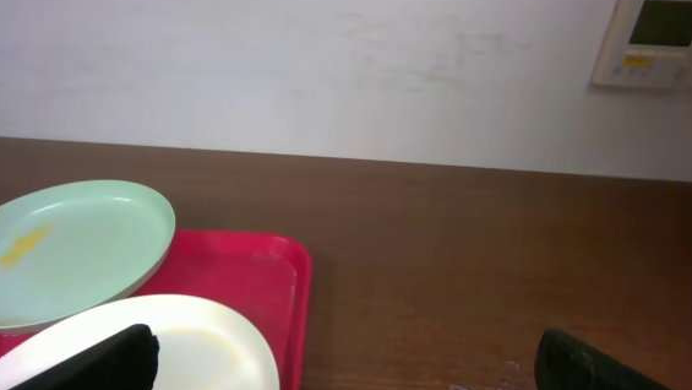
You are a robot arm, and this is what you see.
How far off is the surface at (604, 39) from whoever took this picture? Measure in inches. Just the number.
21.5
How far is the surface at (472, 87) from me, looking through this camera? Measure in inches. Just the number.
22.9
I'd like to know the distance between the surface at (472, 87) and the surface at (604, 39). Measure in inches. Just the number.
7.3
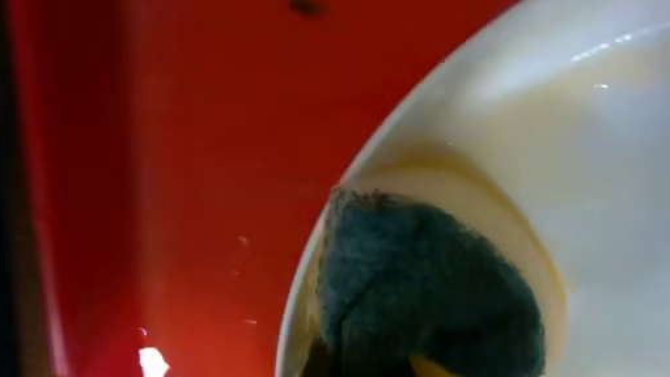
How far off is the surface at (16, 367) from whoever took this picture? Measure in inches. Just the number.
5.1
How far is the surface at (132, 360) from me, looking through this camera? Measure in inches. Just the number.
4.7
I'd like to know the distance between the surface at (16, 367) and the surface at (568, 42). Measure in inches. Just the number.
6.6
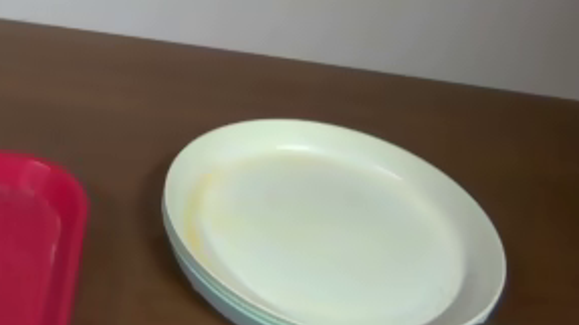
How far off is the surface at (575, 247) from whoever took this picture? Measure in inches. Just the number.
18.8
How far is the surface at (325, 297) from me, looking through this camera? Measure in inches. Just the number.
14.2
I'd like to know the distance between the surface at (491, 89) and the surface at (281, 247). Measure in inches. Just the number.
14.8
